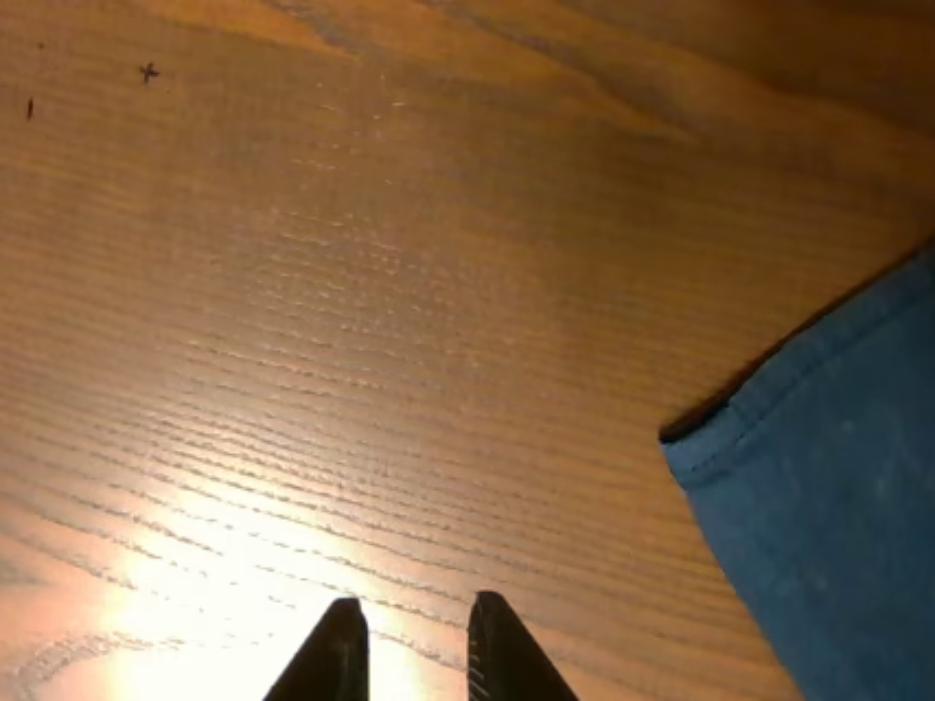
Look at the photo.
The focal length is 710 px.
The navy fabric at (x=898, y=472) is positioned to the gripper's right.
